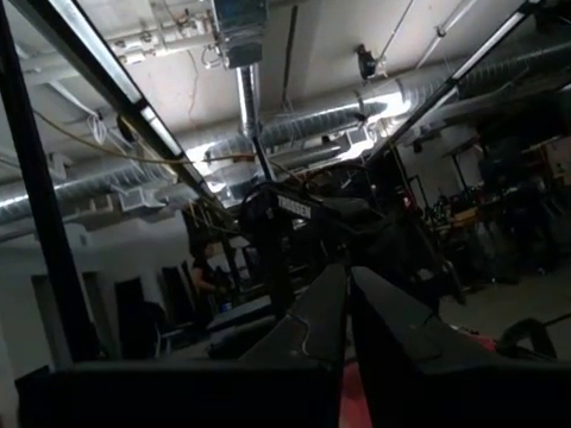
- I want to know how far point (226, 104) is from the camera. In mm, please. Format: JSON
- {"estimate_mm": 4364}
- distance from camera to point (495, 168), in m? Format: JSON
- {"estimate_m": 4.583}
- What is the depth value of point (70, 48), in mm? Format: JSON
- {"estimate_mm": 1976}
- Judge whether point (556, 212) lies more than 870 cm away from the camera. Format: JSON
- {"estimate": false}
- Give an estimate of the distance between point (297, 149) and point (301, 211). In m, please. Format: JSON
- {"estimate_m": 5.026}
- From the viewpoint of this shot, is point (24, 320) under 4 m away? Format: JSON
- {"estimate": false}
